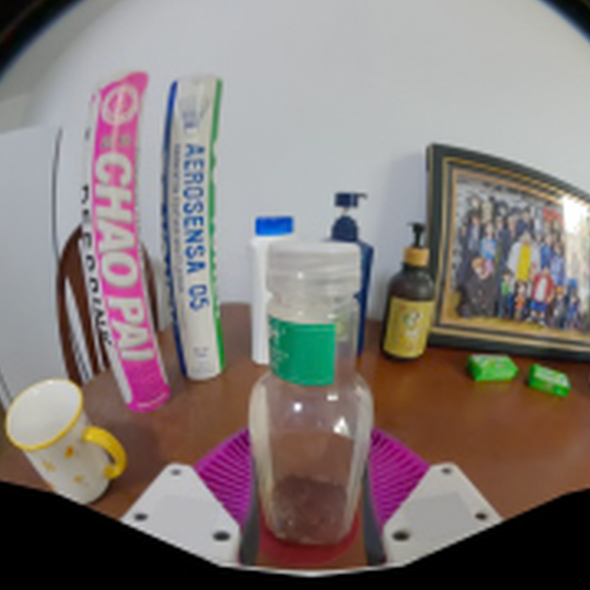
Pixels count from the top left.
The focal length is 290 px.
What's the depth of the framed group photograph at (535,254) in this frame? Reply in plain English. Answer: Close to 365 mm.
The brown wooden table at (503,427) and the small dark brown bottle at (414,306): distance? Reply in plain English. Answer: Best guess: 204 mm.
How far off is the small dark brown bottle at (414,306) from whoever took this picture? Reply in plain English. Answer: Its depth is about 363 mm.
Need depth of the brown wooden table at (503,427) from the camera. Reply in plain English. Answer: Roughly 247 mm.
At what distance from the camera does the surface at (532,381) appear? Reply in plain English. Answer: Its depth is about 305 mm.
